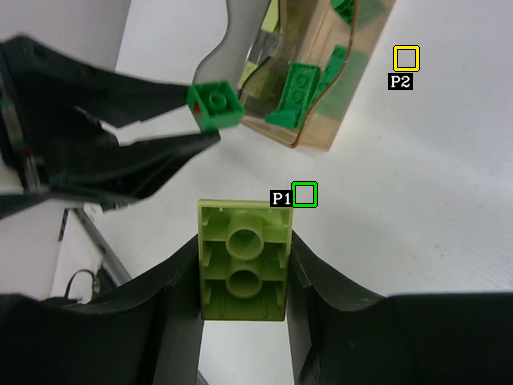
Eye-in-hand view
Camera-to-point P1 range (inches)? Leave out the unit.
13.2

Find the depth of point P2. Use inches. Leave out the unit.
10.6

